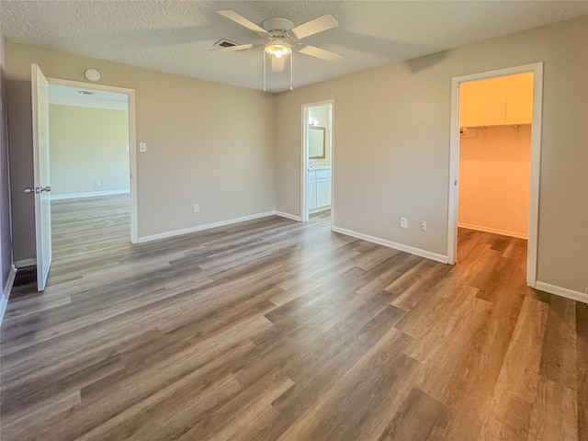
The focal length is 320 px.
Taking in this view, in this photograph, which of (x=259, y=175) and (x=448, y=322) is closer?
(x=448, y=322)

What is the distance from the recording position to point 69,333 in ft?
7.52

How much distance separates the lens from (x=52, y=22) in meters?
2.82

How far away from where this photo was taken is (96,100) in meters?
7.54

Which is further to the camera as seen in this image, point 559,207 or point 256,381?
point 559,207

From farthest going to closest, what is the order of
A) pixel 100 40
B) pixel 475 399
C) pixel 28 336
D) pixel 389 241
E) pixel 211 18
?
pixel 389 241
pixel 100 40
pixel 211 18
pixel 28 336
pixel 475 399

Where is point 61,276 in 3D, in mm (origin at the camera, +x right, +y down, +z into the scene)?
(-2470, 589, 3346)

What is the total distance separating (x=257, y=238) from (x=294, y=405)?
324 centimetres

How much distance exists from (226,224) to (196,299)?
9.37 ft

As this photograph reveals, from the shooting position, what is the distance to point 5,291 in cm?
279

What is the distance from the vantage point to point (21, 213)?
351cm

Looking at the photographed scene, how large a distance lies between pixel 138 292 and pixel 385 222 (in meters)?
3.15

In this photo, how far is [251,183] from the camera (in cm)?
592

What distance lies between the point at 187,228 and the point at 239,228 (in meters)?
0.83

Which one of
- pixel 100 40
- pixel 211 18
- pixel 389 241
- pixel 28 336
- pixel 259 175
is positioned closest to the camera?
pixel 28 336

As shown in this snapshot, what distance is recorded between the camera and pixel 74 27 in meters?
2.92

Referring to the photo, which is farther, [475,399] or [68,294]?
[68,294]

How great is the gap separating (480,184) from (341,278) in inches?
130

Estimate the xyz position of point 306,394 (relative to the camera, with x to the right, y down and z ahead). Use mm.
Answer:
(68, 949, 1720)

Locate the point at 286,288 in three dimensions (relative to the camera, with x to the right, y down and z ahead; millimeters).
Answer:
(-76, 654, 3055)

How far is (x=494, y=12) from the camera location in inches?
101

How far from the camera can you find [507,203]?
479 centimetres

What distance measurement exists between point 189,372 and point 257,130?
4.75 m
